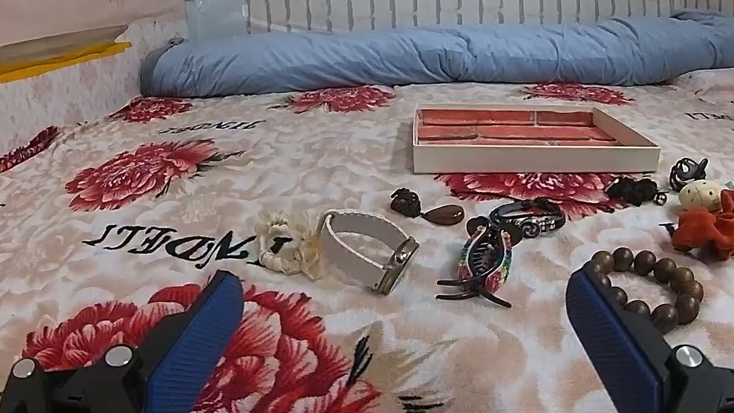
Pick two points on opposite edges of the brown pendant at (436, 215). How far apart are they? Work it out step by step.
Real span ~ 4.2 cm
Edge pixels: (421, 215), (464, 215)
Apparent span = 464 - 421 = 43 px
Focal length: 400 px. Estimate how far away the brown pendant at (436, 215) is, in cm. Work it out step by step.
Depth = focal length * real span / apparent span = 400 * 4.2 / 43 = 39.1 cm
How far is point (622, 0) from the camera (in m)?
1.340
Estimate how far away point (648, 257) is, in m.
0.258
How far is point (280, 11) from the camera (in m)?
1.391
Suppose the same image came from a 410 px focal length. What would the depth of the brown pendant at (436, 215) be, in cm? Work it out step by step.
Depth = focal length * real span / apparent span = 410 * 4.2 / 43 = 40.0 cm
